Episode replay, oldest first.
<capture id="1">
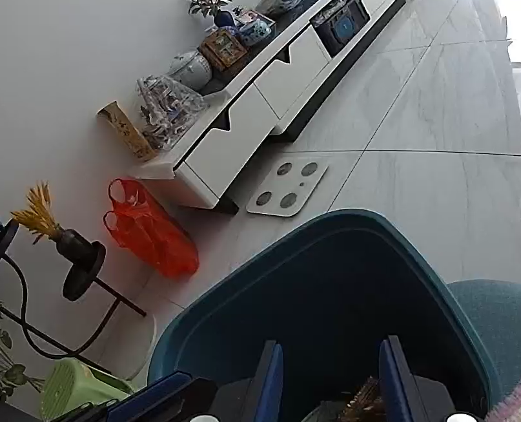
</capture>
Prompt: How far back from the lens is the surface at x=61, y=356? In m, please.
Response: ~1.38 m

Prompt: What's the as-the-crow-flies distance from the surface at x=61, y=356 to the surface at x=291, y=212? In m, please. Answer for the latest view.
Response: ~1.08 m

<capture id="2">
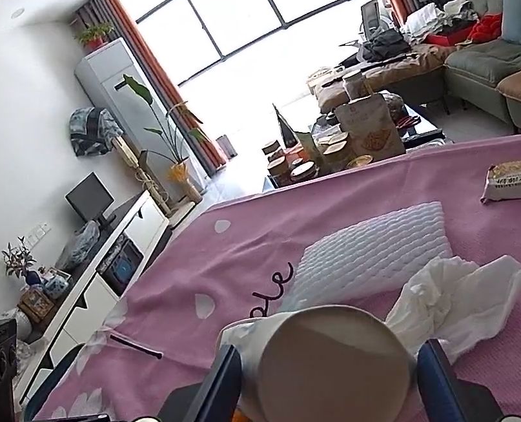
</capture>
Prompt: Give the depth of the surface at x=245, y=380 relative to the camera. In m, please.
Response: ~0.11 m

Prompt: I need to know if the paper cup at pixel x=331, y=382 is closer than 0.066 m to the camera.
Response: no

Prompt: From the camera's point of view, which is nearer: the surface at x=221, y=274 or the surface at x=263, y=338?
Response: the surface at x=263, y=338

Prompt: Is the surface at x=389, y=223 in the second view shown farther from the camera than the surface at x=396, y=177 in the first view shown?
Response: no

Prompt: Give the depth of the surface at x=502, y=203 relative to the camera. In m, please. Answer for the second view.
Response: ~0.26 m

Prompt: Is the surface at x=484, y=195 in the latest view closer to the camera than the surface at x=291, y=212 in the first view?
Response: yes

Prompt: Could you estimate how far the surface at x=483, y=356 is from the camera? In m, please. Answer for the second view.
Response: ~0.17 m

